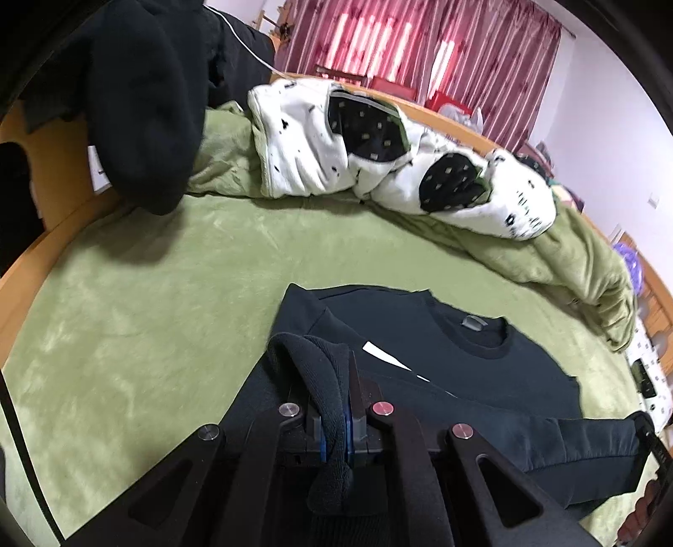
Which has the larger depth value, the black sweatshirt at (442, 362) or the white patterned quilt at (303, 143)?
The white patterned quilt lies farther out.
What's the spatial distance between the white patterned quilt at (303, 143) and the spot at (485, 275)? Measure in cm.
Roughly 43.7 centimeters.
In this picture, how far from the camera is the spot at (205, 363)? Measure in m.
Estimated at 0.215 meters.
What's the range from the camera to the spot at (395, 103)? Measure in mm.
Roughly 639 millimeters.
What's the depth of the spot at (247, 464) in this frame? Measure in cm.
Roughly 5.4 centimeters from the viewpoint.
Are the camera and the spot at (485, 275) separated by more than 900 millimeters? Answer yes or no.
No.
